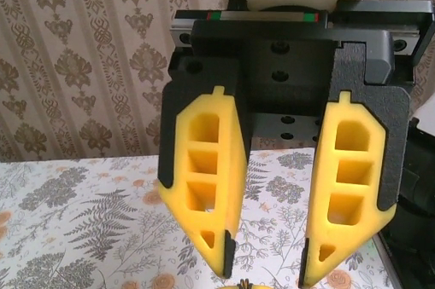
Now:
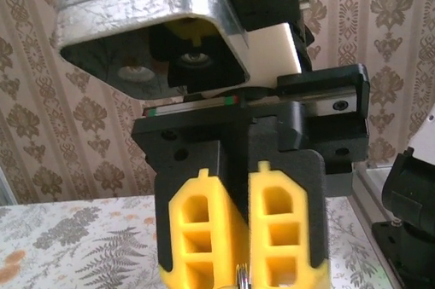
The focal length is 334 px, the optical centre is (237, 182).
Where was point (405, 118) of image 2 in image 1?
hidden
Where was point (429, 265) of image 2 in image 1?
[418, 237]
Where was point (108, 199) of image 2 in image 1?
[96, 159]
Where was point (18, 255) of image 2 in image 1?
[4, 216]
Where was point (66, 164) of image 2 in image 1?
[49, 121]
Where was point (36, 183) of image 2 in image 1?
[18, 140]
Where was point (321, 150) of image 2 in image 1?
moved
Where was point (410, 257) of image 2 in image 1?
[400, 229]
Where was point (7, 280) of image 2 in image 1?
out of view
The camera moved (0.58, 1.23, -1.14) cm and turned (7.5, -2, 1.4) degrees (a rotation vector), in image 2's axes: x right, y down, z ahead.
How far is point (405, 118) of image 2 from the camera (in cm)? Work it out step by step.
Same point in image 1: hidden, so can't triangulate
Estimated depth ~ 63.6 cm
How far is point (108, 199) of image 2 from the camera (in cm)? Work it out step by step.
Same point in image 1: (96, 159)
Lens distortion: small
Corrected for the turn = (96, 159) rotated by (-7.5, 2, -1.4) degrees = (110, 206)
Disparity in y = 206 - 199 = 7 px, too small to triangulate
Estimated depth ~ 66.4 cm
